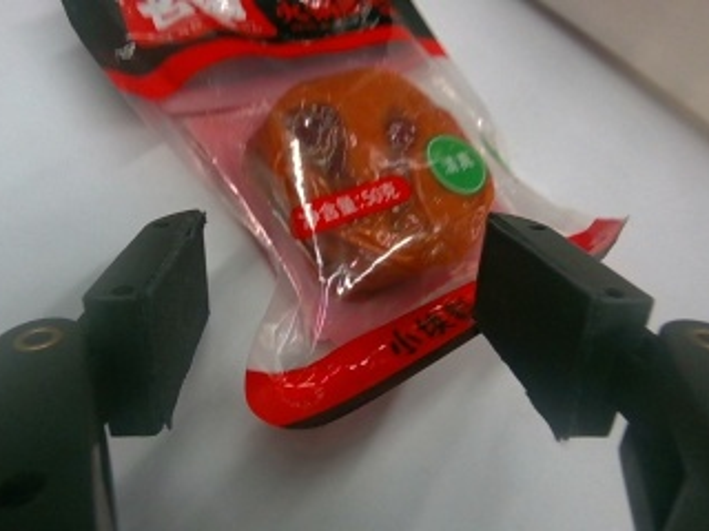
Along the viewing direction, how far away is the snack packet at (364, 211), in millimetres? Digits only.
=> 105
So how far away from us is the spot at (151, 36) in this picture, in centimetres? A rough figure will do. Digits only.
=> 12
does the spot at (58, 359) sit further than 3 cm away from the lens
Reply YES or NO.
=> YES
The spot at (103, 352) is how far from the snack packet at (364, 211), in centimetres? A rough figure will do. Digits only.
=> 6
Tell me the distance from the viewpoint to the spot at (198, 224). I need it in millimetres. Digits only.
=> 90
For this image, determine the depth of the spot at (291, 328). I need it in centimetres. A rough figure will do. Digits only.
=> 10
